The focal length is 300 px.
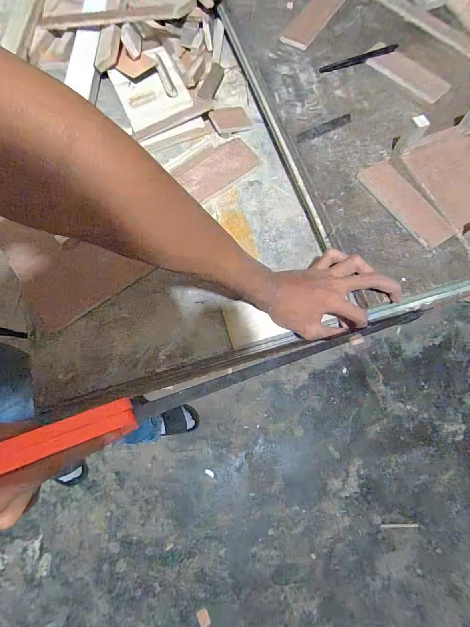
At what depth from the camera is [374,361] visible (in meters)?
1.190

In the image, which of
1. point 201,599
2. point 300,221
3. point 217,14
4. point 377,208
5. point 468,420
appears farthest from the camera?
point 468,420

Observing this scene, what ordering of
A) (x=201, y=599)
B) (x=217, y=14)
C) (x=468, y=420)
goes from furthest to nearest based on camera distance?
1. (x=468, y=420)
2. (x=201, y=599)
3. (x=217, y=14)

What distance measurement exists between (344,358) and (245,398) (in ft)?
1.383

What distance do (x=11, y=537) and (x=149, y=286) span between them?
45.10 inches

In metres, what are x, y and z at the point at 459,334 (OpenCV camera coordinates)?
(0.922, 0.088, 1.236)

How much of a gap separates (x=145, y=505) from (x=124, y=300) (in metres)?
0.924

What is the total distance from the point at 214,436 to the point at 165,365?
0.807 meters

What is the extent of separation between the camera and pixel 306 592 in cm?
97.2

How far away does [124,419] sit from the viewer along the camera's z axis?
0.818 feet

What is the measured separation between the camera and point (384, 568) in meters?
0.985

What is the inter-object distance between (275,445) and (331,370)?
0.355m

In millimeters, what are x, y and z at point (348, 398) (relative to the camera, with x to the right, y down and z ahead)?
(431, 322, 1146)

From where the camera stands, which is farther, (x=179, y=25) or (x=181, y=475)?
(x=181, y=475)

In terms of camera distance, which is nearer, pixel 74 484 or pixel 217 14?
pixel 217 14

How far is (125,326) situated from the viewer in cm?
41.9

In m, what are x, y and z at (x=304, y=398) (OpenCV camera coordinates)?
(0.262, 0.323, 1.136)

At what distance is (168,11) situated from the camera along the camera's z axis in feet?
1.620

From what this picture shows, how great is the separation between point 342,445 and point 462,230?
0.925m

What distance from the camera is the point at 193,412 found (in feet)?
3.556

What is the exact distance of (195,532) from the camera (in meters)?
1.015

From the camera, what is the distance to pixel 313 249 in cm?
45.1

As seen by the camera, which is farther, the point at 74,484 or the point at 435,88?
the point at 74,484
